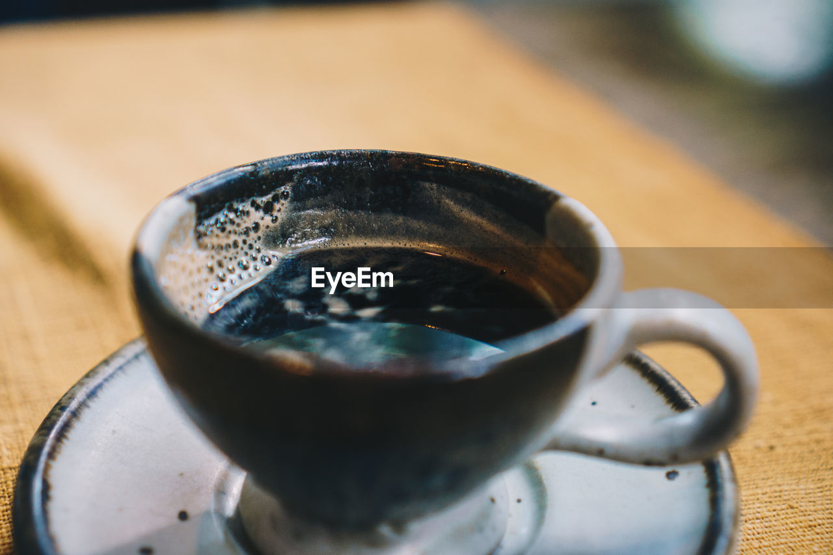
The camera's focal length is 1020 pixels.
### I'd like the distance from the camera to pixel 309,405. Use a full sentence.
The z-distance from the camera to pixel 309,405 is 16.5 centimeters.

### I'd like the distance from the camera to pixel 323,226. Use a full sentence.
The z-distance from the camera to pixel 323,226 is 23.3 centimeters.

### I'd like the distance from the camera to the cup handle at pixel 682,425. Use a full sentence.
The z-distance from the camera to the cup handle at pixel 682,425 is 19.4 centimeters.

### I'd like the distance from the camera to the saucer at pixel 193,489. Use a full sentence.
The z-distance from the camera to the saucer at pixel 193,489 is 20.8 centimeters.

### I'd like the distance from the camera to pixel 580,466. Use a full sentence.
The z-distance from the camera to pixel 580,466 is 21.7 centimeters.

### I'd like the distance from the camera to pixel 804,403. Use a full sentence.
The z-distance from the camera to pixel 804,403 is 30.0 centimeters.

